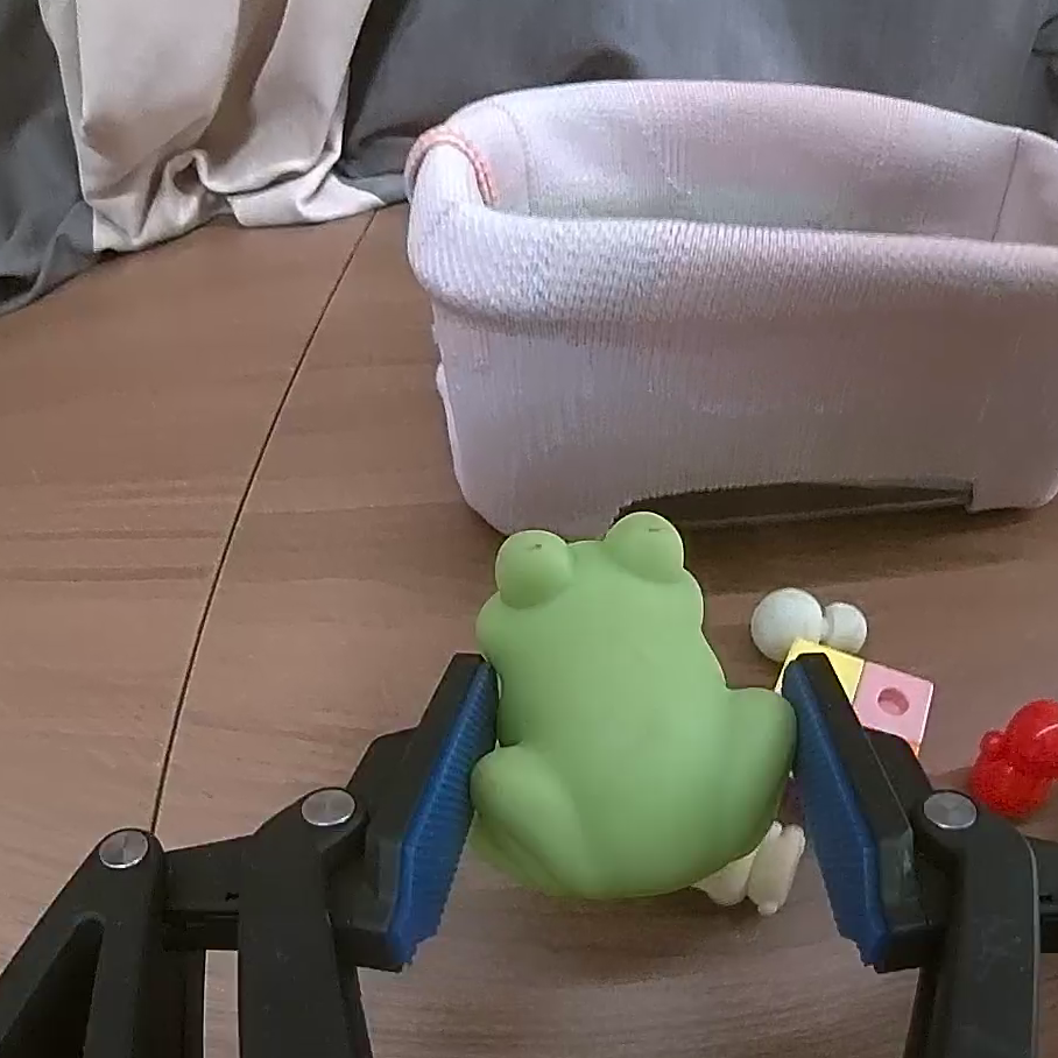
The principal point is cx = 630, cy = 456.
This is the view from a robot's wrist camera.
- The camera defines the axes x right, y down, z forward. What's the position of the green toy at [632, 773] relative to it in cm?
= (-0.1, 3.9, 9.3)
